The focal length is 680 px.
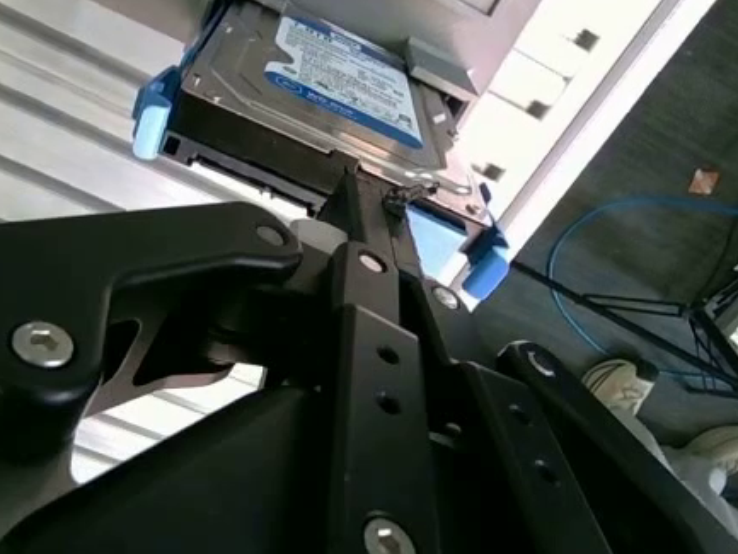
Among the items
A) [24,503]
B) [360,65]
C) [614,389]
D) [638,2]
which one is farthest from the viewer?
[614,389]

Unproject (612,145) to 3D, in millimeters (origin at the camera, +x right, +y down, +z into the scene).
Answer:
(430, -234, 1224)

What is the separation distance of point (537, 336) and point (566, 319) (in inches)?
2.78

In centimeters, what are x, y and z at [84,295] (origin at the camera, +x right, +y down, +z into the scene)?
(-3.5, 0.2, 7.9)

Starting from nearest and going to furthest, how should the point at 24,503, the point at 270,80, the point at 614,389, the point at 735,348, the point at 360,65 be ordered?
the point at 24,503
the point at 270,80
the point at 360,65
the point at 735,348
the point at 614,389

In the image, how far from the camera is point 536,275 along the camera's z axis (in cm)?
132.8

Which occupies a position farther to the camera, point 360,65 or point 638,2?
point 638,2

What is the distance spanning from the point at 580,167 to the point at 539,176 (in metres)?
0.021

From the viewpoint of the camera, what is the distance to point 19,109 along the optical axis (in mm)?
335

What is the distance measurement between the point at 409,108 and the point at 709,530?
195 millimetres

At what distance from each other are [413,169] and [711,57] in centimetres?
113.0

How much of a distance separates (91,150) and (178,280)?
0.292 meters

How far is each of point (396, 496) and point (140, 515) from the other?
2.5 centimetres

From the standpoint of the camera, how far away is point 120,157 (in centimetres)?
35.2

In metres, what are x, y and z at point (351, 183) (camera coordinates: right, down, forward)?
(-0.004, -0.022, 0.161)

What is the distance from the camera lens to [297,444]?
0.080 m

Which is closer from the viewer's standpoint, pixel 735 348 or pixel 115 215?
pixel 115 215

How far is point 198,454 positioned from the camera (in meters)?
0.072

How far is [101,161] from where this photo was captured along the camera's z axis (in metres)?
0.353

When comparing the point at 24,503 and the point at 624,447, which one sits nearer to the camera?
the point at 24,503

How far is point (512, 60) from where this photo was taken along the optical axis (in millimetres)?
333

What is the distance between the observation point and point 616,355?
151.4cm

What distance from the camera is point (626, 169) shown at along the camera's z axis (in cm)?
125.3
